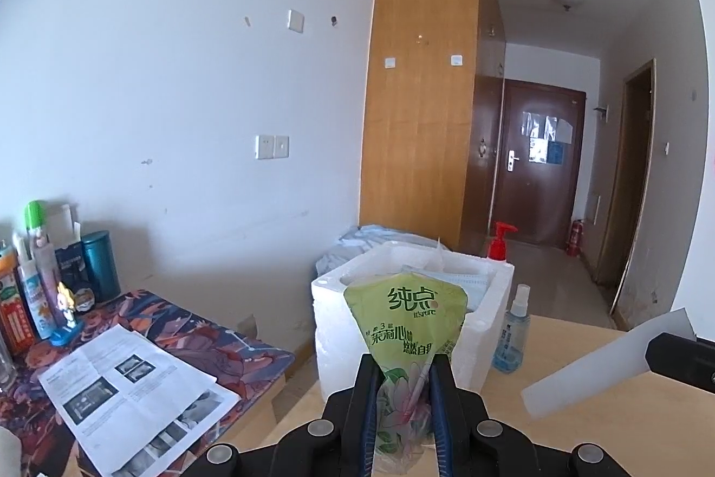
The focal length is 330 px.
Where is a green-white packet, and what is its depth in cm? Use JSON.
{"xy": [408, 317], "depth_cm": 12.3}
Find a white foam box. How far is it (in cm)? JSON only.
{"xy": [342, 347], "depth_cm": 32.6}
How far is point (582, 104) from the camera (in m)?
3.23
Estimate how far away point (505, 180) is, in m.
3.89
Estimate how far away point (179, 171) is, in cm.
74.5
